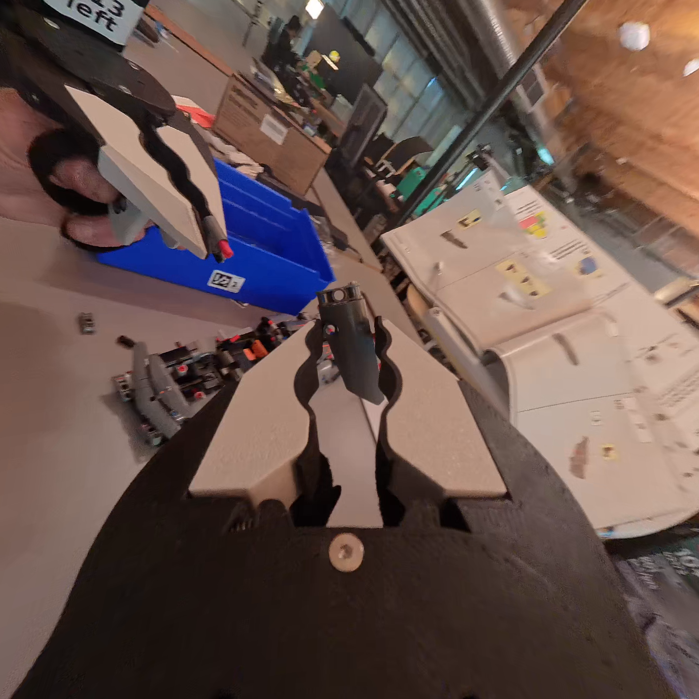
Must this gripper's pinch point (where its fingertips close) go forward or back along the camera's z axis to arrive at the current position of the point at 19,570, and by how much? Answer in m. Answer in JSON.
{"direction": "forward", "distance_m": 0.023}

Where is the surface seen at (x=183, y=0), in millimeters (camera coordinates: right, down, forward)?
(-946, -1985, 1670)

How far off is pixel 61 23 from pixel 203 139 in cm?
8.1

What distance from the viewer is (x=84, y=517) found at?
20.5 cm

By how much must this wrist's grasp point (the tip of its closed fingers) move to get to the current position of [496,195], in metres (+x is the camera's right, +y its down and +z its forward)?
(0.226, -0.224, 0.302)

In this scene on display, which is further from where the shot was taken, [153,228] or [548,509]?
[153,228]

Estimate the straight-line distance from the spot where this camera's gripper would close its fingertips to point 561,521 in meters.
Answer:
0.114

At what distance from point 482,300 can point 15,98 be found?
17.69 inches

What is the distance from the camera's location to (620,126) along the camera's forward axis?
15.161 ft

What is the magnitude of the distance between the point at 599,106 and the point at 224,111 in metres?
6.127

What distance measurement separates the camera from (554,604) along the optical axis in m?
0.044

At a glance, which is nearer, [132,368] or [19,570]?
[19,570]

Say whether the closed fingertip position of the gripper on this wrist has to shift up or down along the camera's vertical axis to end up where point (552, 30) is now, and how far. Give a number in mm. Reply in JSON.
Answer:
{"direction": "up", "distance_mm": 833}

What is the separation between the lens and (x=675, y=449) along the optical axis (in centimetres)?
35.1

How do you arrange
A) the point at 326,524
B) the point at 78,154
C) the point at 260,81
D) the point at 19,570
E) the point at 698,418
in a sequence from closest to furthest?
the point at 78,154 < the point at 19,570 < the point at 326,524 < the point at 698,418 < the point at 260,81

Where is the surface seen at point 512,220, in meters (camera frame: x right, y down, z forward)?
(0.255, -0.202, 0.459)

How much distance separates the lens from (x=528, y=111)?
4.763 metres

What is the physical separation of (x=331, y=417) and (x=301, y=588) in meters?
0.372

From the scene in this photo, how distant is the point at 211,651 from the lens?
0.039 meters

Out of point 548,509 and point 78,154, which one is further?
point 78,154

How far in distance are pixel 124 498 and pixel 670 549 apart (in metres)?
0.565

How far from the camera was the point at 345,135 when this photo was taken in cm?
159.0

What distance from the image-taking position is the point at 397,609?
0.142 feet

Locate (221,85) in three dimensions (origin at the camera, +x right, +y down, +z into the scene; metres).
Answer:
(-0.511, -1.055, 1.171)

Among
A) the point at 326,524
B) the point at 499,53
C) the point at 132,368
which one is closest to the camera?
the point at 132,368

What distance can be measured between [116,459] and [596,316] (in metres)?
0.545

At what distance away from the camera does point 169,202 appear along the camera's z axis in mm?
153
